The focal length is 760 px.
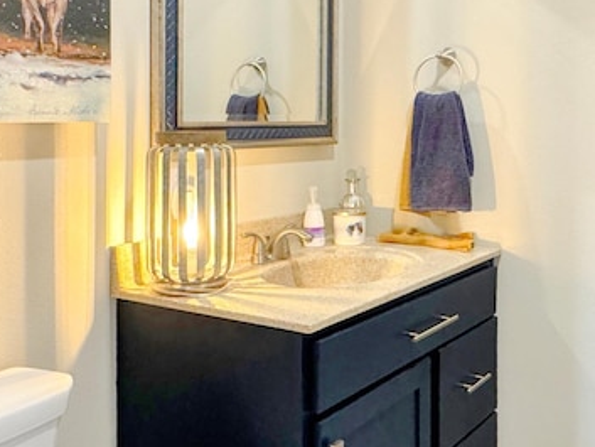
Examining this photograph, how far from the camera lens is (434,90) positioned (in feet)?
7.03

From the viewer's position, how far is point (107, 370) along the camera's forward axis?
161cm

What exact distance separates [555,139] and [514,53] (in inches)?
10.0

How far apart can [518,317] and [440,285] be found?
40 centimetres

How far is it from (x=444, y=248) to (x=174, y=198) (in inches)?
30.8

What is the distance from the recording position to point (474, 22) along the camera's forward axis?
206cm

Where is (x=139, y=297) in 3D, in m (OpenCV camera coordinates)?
(-0.31, 0.15, 1.57)

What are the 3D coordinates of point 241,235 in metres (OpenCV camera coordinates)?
(-0.13, 0.03, 1.92)

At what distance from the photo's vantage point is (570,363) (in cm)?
194

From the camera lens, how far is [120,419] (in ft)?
5.33

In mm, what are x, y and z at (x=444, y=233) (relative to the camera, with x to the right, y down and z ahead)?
(421, 28, 2161)

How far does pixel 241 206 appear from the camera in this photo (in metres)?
1.96

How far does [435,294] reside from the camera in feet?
5.68

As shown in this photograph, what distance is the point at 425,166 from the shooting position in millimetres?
2073

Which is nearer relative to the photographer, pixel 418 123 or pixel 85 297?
pixel 85 297

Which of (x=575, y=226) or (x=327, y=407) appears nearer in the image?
(x=327, y=407)

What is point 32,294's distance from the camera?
1481mm

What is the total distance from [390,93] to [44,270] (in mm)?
1133

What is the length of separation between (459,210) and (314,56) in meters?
0.60

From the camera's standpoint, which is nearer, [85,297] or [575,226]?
[85,297]

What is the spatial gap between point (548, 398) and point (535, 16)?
1012mm
